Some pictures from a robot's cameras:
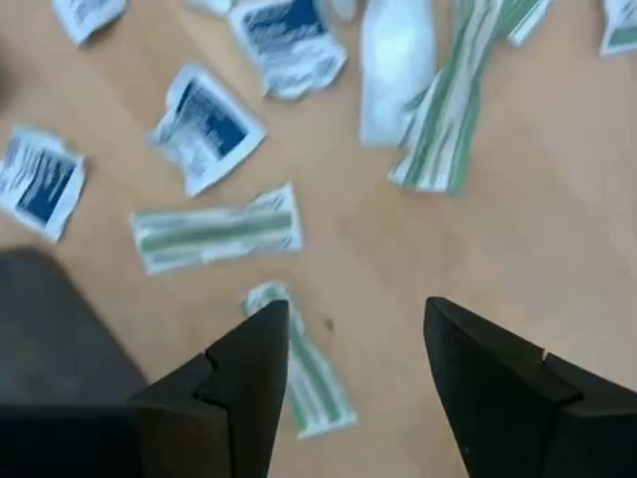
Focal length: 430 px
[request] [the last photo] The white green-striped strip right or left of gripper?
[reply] Left
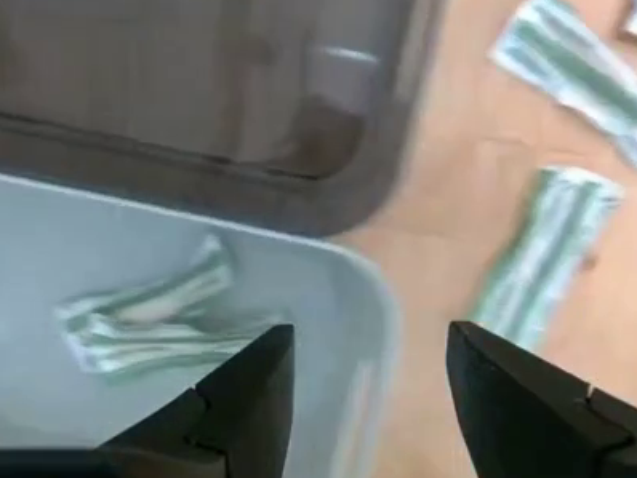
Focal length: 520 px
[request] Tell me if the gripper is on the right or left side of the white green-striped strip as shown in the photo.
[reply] Left
